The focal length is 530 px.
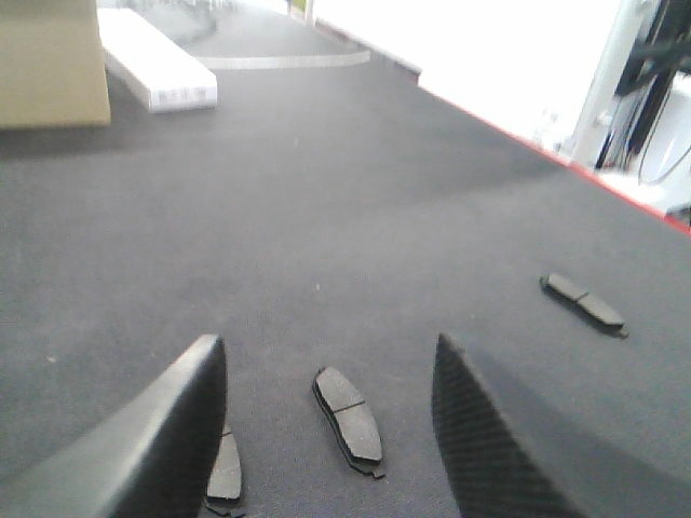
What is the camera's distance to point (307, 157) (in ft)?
2.970

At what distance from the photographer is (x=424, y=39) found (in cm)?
137.7

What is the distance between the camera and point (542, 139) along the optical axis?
1093 millimetres

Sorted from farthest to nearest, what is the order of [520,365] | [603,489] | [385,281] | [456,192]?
[456,192], [385,281], [520,365], [603,489]

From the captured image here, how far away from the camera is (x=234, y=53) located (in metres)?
1.352

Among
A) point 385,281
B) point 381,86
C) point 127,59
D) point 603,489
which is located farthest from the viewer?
point 381,86

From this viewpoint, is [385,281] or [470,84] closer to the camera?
[385,281]

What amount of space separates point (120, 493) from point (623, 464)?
0.221ft

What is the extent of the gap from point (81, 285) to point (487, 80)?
0.978 metres

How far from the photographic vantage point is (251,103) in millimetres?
1082

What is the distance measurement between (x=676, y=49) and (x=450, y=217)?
0.810 m

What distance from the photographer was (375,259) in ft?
2.211

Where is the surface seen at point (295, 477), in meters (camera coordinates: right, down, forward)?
(-0.028, 0.188, 0.416)

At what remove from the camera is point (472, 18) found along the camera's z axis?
122.0 cm

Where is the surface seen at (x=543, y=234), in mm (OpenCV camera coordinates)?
(305, -1, 768)

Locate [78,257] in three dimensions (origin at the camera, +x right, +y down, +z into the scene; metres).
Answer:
(-0.290, 0.025, 0.615)

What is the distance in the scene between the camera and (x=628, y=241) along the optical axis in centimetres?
77.7

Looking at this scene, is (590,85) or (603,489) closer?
(603,489)

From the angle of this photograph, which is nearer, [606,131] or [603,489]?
[603,489]

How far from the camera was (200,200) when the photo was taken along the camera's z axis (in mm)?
751

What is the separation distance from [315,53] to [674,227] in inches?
37.78

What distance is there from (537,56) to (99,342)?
0.973 metres

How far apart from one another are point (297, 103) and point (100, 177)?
469mm
